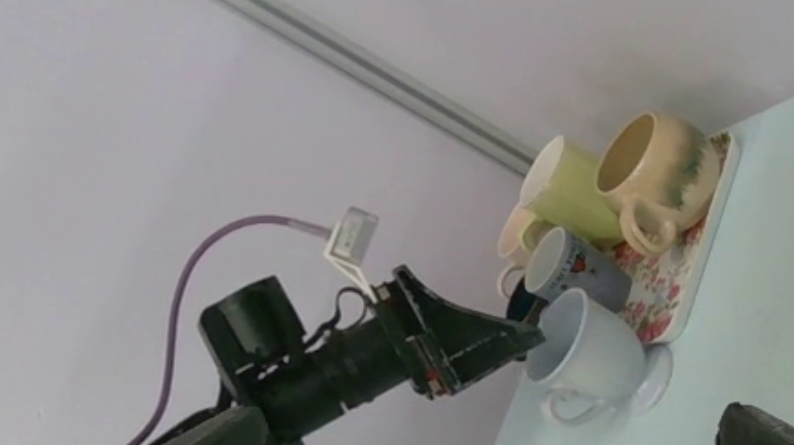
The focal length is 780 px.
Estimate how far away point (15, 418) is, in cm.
78.1
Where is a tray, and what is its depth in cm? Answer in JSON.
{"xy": [667, 275], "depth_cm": 71.2}
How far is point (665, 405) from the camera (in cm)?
62.7
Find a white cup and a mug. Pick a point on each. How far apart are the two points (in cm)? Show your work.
White cup: at (593, 365), depth ≈ 62.9 cm
Mug: at (662, 164), depth ≈ 66.3 cm
Difference in the image plane ≈ 18.1 cm
Depth difference = 66.3 − 62.9 = 3.4 cm
Distance = √(difference in the image plane² + depth difference²) = √(18.1² + 3.4²) = 18.4 cm
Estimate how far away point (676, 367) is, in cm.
64.2
